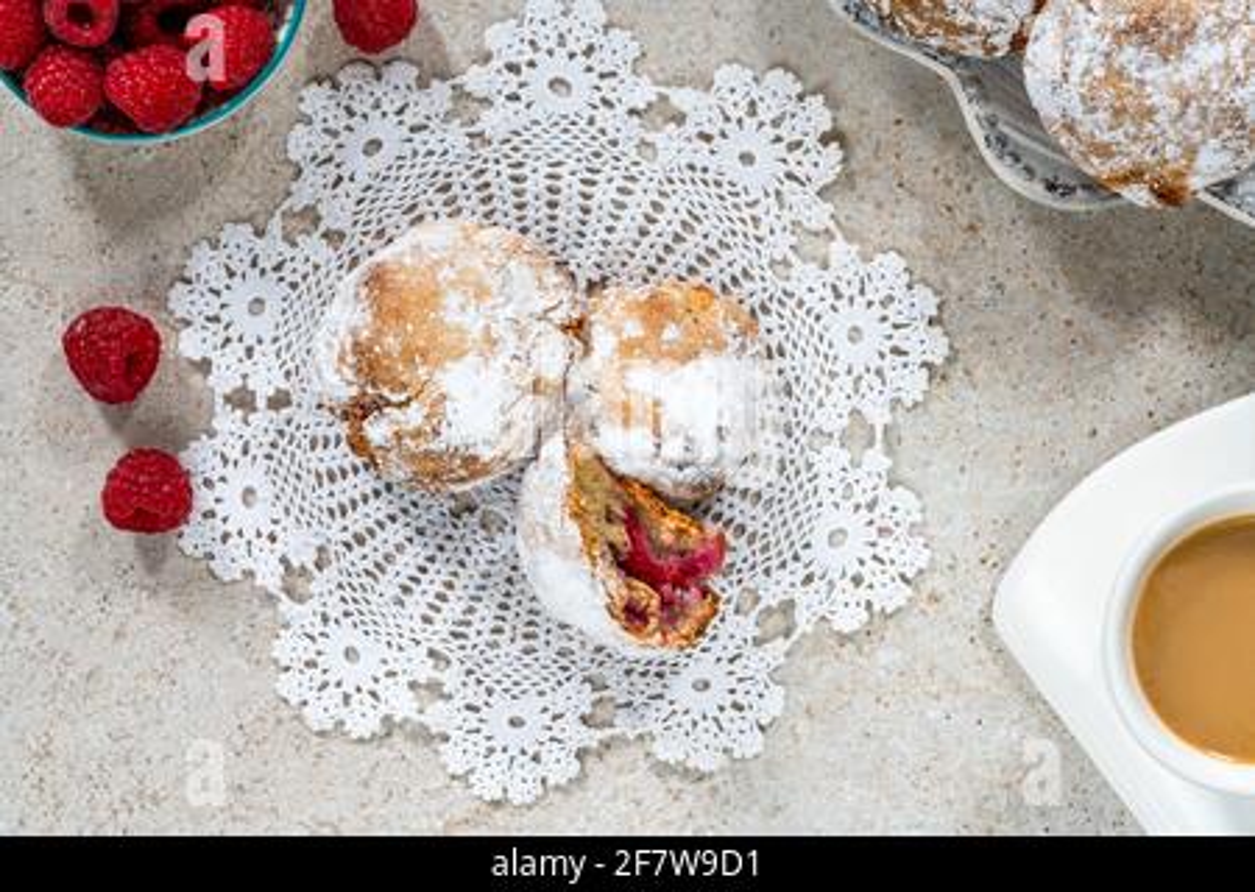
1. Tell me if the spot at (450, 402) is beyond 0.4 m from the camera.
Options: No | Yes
Yes
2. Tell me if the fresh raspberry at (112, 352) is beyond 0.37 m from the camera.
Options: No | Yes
Yes
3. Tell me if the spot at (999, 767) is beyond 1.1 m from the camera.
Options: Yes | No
No
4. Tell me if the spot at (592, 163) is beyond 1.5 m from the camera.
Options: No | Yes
No
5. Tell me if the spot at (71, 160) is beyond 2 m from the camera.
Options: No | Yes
No
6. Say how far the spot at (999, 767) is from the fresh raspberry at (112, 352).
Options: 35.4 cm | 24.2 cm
24.2 cm
